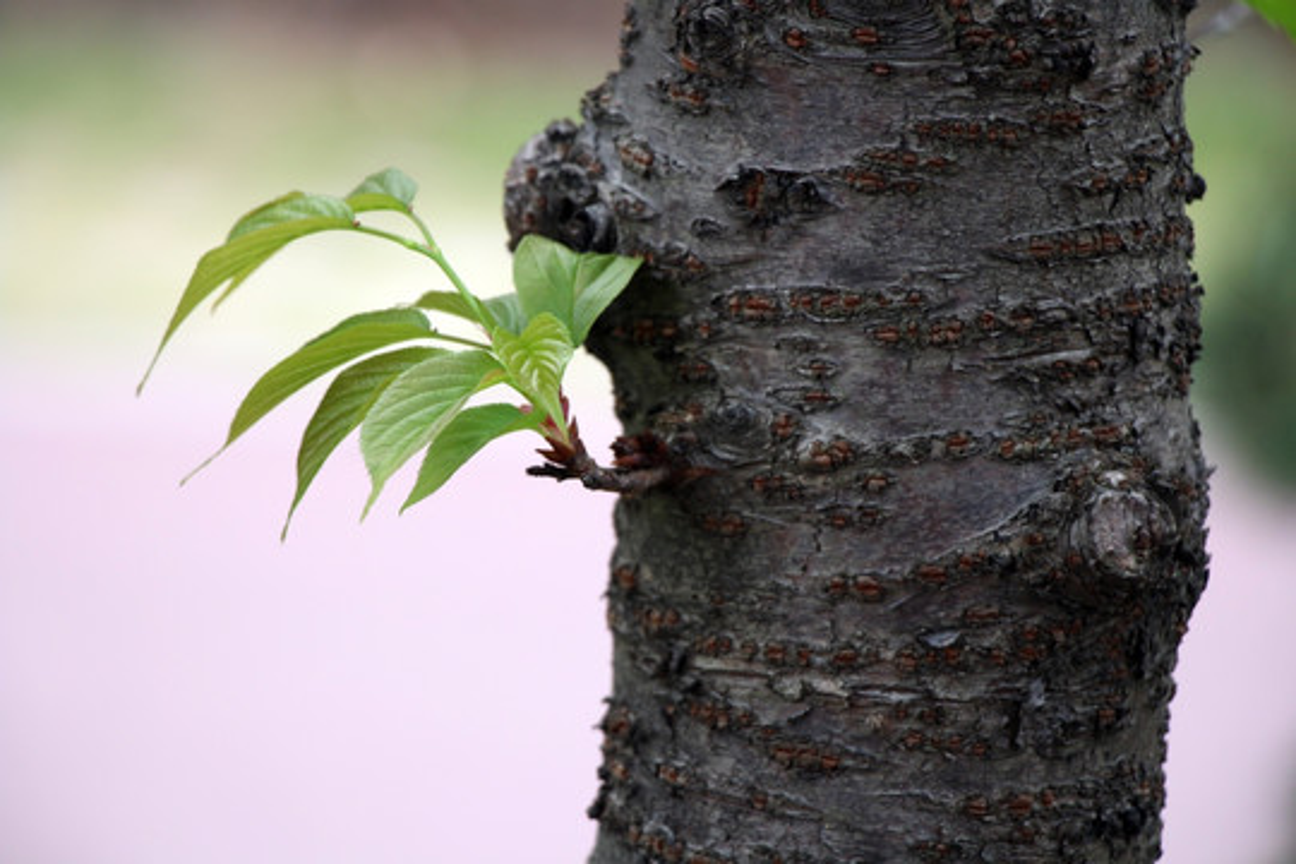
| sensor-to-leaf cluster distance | 77.5 centimeters. |
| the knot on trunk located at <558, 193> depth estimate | 83.2 centimeters. |
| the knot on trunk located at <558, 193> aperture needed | 3.9 centimeters. |
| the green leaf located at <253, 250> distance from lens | 75.7 centimeters. |
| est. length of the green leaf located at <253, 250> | 8.5 centimeters. |
